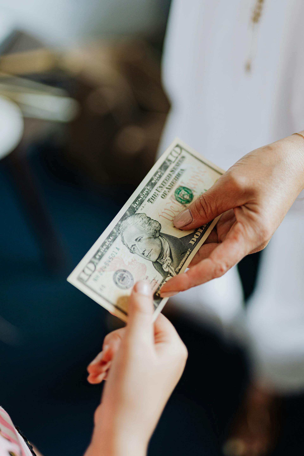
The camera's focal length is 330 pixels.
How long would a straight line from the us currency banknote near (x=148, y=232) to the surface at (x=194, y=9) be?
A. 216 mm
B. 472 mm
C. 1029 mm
A
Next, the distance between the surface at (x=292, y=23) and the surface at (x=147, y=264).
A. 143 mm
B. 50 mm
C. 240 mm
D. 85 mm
C
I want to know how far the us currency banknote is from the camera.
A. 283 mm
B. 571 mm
A
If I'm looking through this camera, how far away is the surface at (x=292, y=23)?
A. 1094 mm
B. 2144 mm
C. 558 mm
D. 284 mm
D
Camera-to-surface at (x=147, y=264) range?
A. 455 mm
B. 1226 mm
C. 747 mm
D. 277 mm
D
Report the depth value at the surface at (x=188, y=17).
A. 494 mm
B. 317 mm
B
